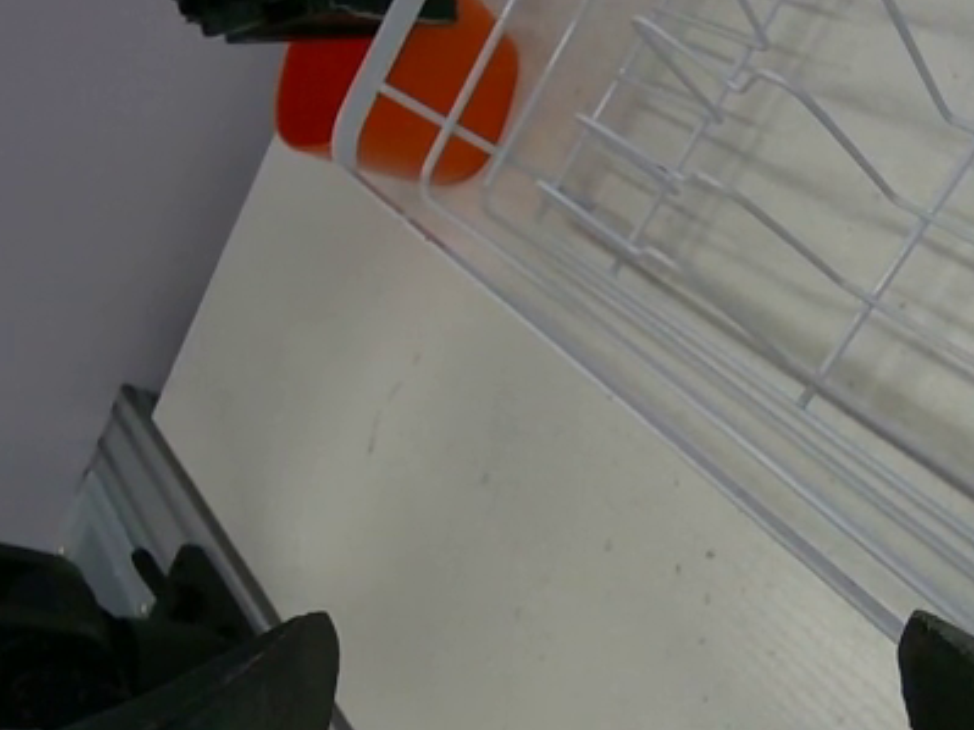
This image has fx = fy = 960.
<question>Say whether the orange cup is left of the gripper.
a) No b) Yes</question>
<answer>b</answer>
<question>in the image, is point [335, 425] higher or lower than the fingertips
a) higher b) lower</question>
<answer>a</answer>
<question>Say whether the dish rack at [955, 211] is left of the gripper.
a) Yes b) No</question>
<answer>b</answer>
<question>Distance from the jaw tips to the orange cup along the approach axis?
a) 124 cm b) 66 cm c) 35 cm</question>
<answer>c</answer>
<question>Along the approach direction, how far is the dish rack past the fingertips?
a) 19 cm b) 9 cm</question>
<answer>a</answer>
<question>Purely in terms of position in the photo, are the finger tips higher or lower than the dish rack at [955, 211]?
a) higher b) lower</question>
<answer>b</answer>
